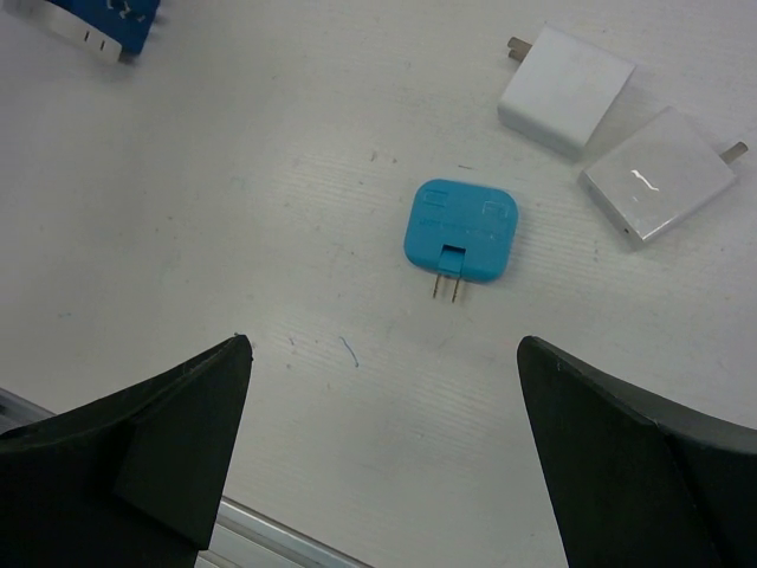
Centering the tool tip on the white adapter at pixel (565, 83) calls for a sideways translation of 100 millimetres right.
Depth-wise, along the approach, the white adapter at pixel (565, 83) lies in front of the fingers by 171 millimetres.
